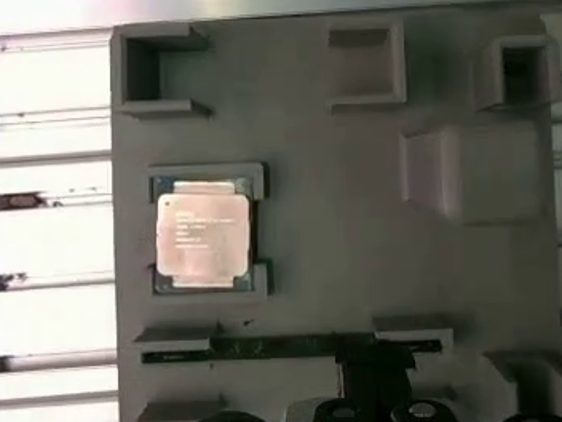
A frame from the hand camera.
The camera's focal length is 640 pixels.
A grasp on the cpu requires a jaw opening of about 43 mm.
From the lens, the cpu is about 295 mm away.
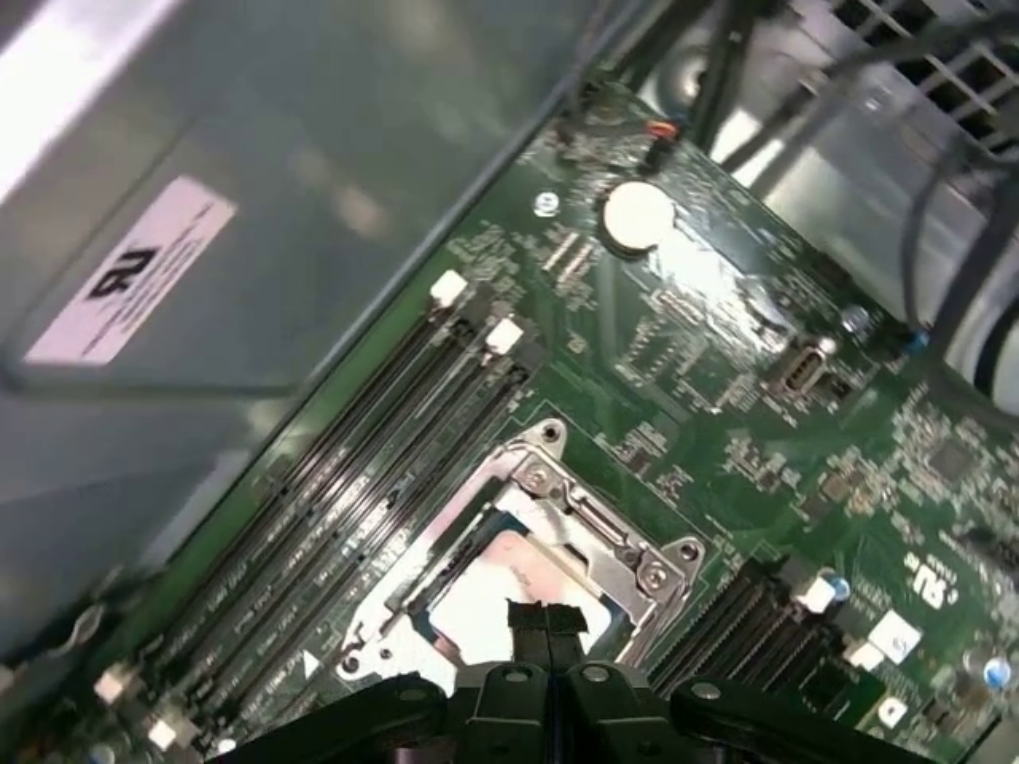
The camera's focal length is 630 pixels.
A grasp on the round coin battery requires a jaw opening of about 22 mm.
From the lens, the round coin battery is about 188 mm away.
